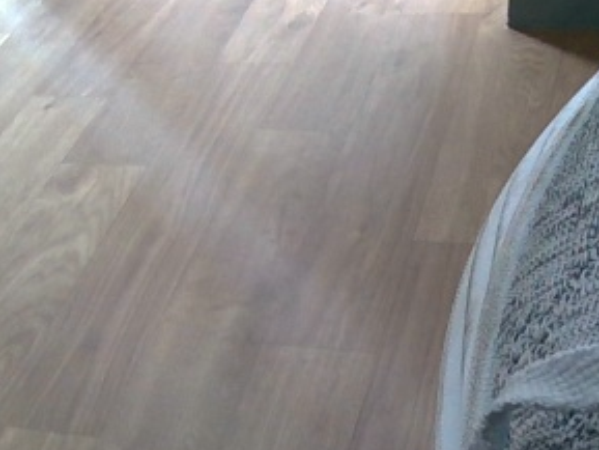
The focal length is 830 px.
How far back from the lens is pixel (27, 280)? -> 35.0 in.
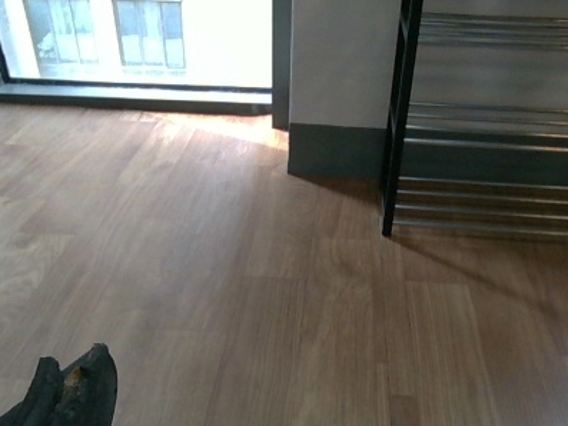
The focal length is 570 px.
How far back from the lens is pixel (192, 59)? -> 66.7 in.
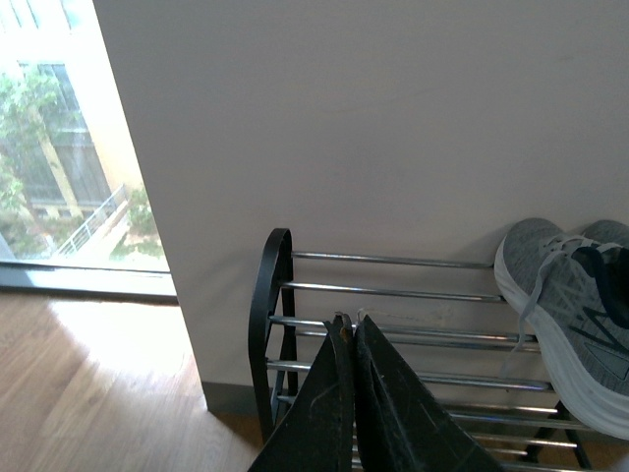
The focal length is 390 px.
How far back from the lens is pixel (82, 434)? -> 33.0 in.
